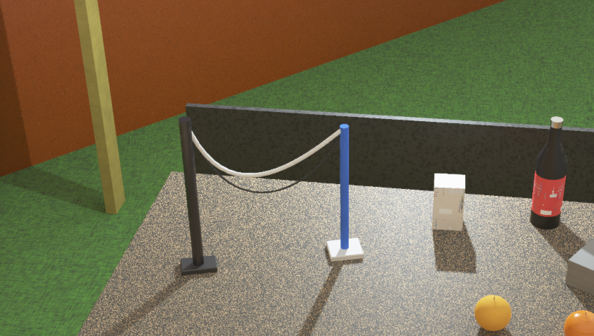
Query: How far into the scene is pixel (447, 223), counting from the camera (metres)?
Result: ~2.53 m
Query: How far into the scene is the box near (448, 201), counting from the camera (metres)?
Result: ~2.50 m
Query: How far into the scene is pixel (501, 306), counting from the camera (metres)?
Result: ~2.16 m
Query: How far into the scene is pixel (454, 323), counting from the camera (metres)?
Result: ~2.23 m
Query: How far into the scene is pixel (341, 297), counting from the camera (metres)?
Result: ~2.32 m
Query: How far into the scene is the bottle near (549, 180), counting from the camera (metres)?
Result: ~2.46 m
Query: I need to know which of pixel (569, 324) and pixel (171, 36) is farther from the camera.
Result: pixel (171, 36)
